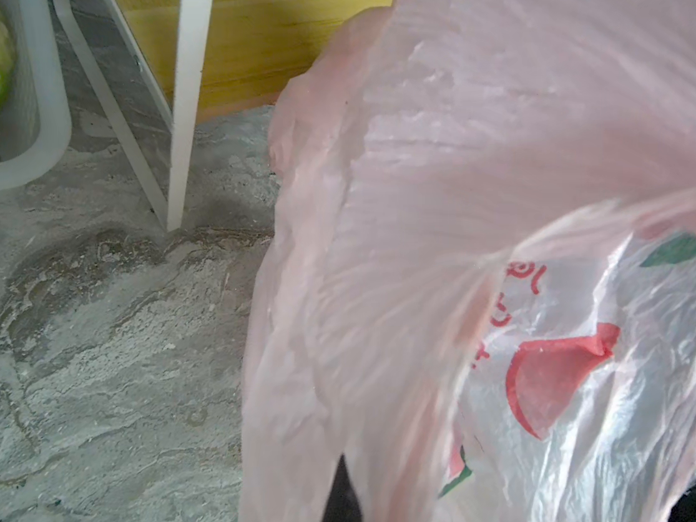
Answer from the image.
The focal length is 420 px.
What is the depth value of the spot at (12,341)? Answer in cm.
29.7 cm
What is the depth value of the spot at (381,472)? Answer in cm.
7.5 cm
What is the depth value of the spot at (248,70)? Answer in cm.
23.8 cm
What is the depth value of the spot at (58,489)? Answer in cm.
28.7 cm
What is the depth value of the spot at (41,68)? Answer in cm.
25.0 cm
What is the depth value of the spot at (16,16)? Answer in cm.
27.0 cm
